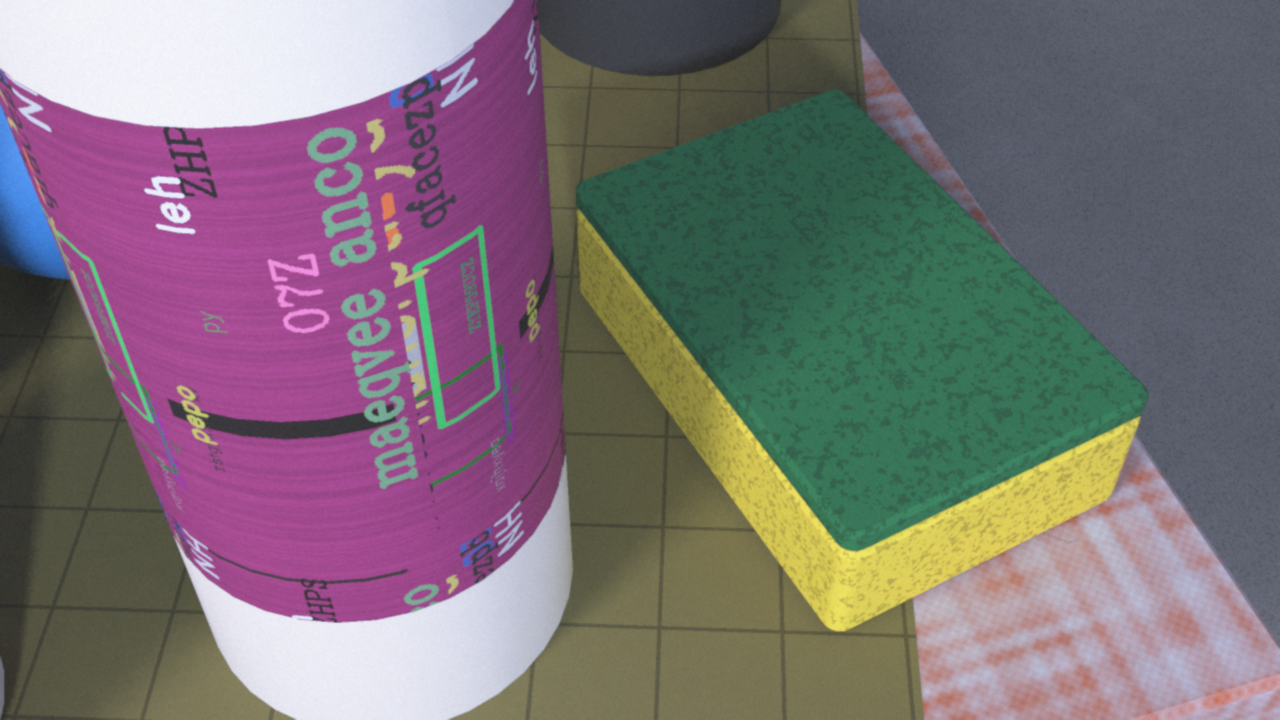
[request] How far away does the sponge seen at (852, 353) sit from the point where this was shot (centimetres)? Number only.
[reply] 31
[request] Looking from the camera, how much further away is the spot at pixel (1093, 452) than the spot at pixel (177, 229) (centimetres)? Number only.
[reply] 11
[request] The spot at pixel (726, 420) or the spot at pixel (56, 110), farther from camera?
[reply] spot at pixel (726, 420)
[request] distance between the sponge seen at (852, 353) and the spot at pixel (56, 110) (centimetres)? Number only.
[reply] 17
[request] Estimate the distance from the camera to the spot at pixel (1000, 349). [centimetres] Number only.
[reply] 31
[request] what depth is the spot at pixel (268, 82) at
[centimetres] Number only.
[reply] 18
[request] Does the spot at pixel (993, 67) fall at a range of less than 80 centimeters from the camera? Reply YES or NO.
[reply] NO.
